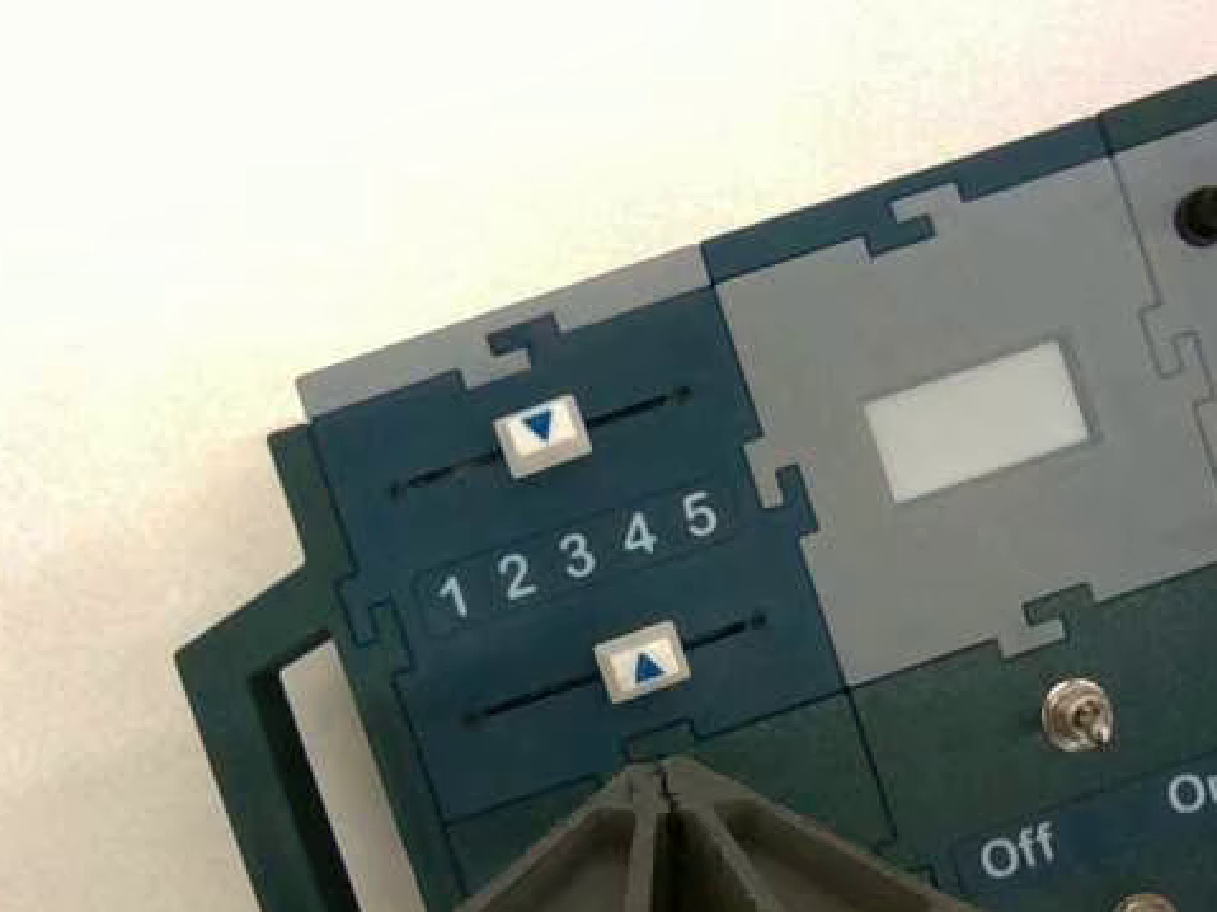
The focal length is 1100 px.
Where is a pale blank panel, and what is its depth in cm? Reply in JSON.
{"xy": [979, 420], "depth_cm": 26.2}
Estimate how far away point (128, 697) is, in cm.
34.7
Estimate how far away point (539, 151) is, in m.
0.35
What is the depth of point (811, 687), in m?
0.26
